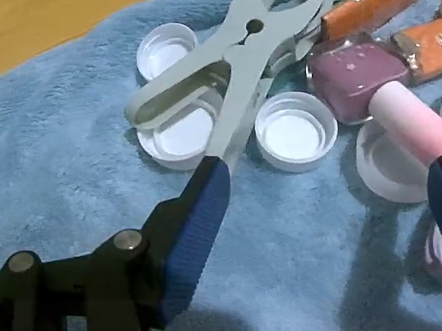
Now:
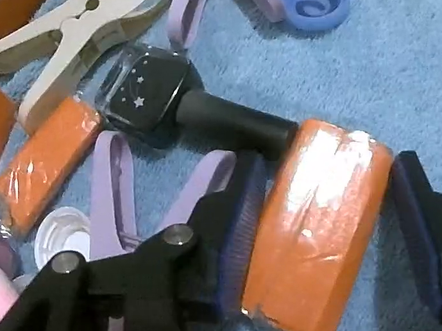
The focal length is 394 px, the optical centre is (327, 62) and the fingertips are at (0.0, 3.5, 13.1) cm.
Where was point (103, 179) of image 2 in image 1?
out of view
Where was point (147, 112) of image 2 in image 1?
out of view
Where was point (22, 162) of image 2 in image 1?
[435, 29]
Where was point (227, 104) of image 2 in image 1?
out of view
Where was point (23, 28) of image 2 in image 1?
out of view
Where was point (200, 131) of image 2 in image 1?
out of view
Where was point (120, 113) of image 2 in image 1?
out of view
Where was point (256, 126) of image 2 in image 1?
out of view
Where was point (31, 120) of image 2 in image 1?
out of view
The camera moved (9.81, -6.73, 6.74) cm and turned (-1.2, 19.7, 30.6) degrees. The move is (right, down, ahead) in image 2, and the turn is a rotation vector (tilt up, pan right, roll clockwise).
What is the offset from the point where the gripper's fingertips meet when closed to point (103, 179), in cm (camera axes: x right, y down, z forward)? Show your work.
Same point in image 1: out of view, so can't triangulate
Depth ≈ 11.1 cm
Right of the camera ≈ -7.4 cm
Down from the camera ≈ 3.9 cm
Offset = (right, down, depth) − fingertips = (-7.4, 3.9, 11.1) − (0.0, 3.5, 13.1) = (-7.4, 0.4, -2.0) cm
Between the fingers? no
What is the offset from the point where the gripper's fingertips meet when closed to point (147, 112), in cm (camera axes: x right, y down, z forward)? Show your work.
Same point in image 1: out of view, so can't triangulate
Depth ≈ 12.7 cm
Right of the camera ≈ -6.3 cm
Down from the camera ≈ 1.7 cm
Offset = (right, down, depth) − fingertips = (-6.3, 1.7, 12.7) − (0.0, 3.5, 13.1) = (-6.3, -1.8, -0.4) cm
Between the fingers? no
